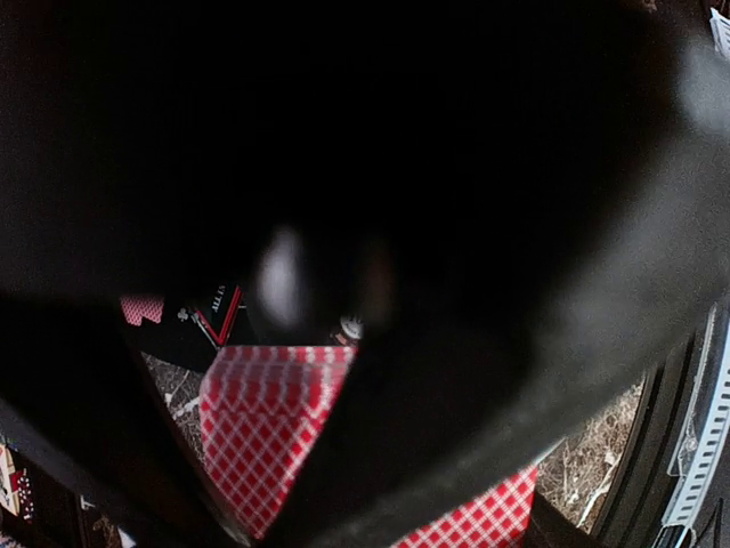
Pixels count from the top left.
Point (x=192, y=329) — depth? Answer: Around 26.2 cm.
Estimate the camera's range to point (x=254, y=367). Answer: Around 7.0 cm.
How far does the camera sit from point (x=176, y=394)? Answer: Around 26.6 cm.
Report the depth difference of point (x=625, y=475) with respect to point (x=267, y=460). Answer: Around 17.1 cm.
